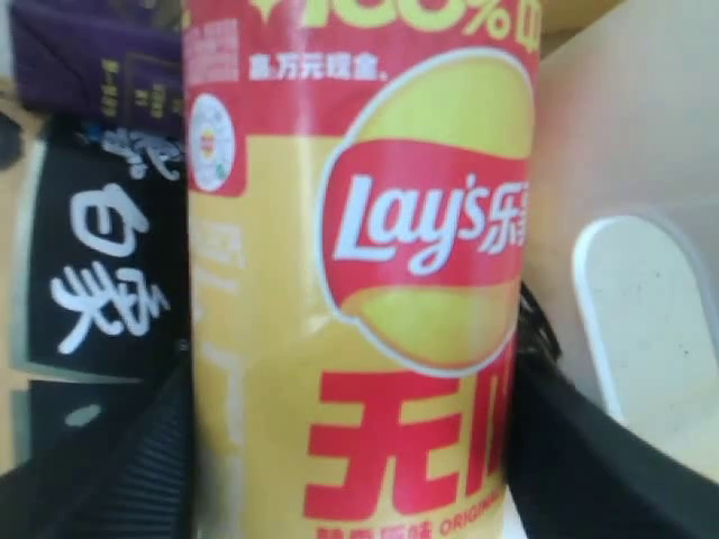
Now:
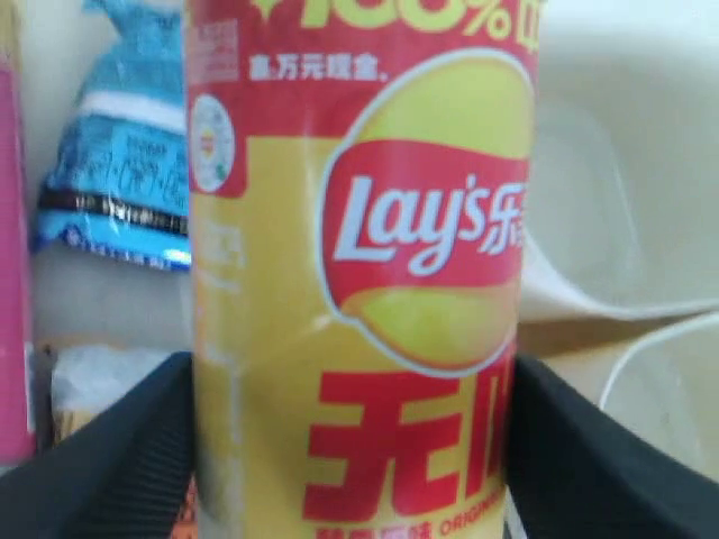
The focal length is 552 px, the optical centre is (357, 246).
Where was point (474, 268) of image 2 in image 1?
moved
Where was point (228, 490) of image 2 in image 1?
moved
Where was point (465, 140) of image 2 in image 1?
moved
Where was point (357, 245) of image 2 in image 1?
moved
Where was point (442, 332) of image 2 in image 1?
moved
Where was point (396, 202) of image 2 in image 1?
moved
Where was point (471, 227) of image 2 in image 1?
moved
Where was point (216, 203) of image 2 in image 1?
moved
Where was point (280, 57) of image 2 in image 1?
moved
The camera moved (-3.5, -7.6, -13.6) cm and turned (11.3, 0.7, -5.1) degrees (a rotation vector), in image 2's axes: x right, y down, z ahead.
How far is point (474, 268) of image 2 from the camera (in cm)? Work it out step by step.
In image 1: it moved, so can't triangulate
Estimated depth: about 8.3 cm
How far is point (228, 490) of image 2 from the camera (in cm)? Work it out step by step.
In image 1: it moved, so can't triangulate
Estimated depth: about 8.8 cm
